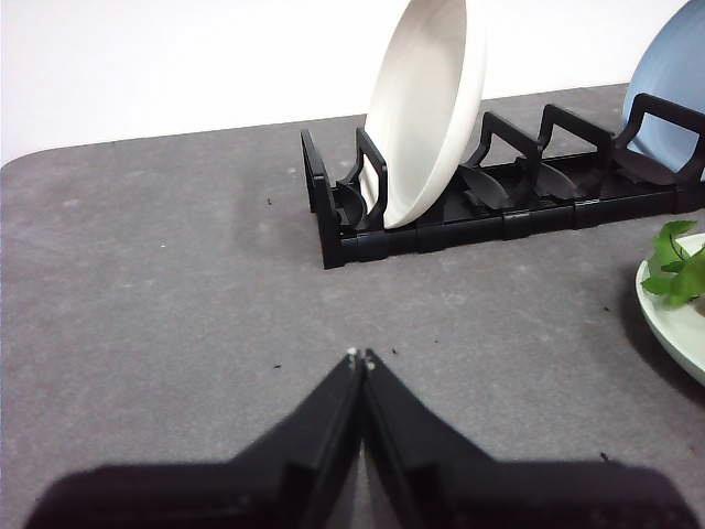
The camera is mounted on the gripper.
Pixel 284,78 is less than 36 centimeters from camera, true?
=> no
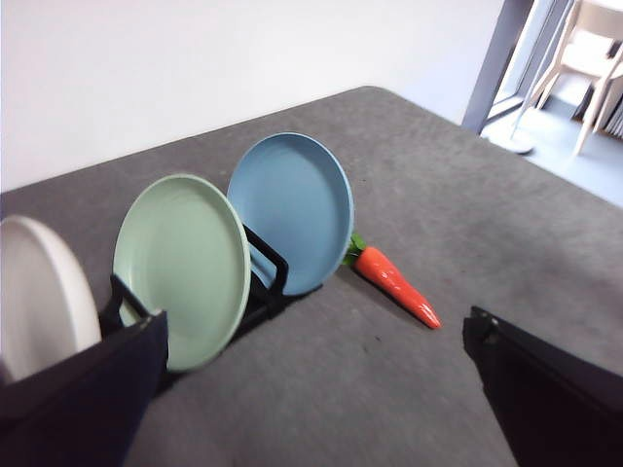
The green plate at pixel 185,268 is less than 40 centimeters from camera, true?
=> no
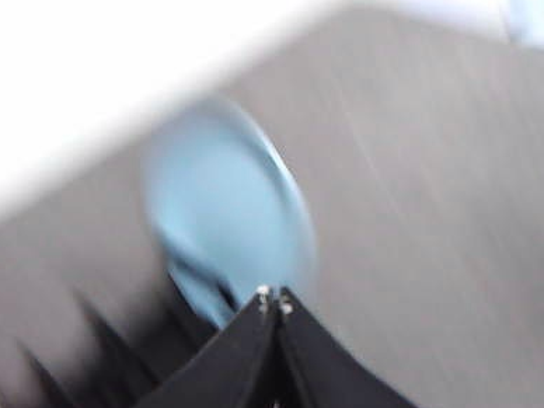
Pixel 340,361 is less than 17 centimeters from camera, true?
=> yes
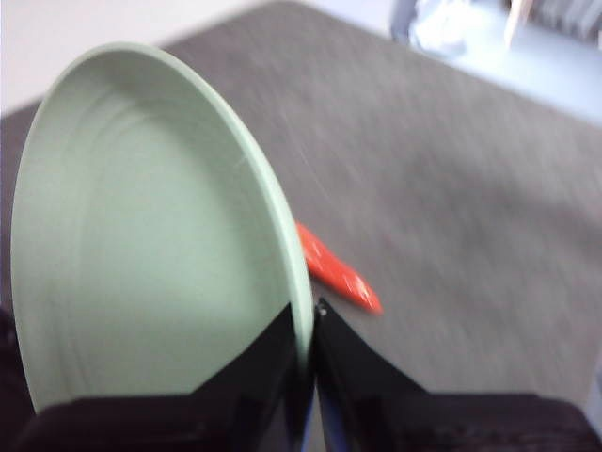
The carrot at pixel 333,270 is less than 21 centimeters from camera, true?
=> no
